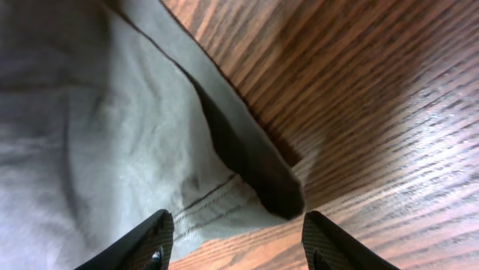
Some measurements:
- the grey cloth @ [133, 139] forward distance from tips along the gripper's pointing direction: 28 mm
- lateral and vertical fingertip move to the grey cloth @ [133, 139]: left 48 mm, up 23 mm
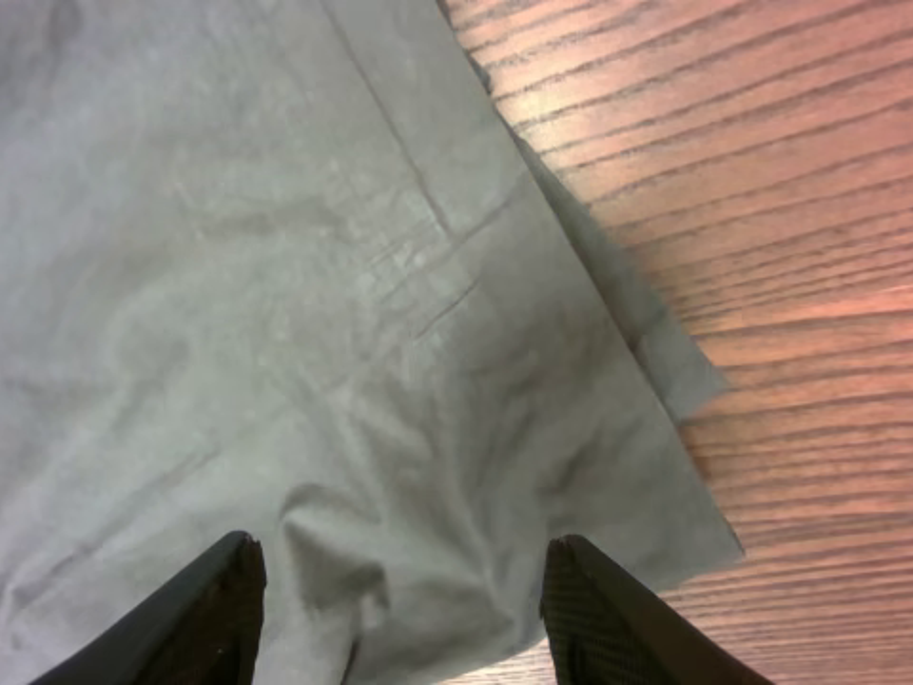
- the grey cloth @ [210, 297] forward distance from tips along the gripper's pointing direction: 145 mm
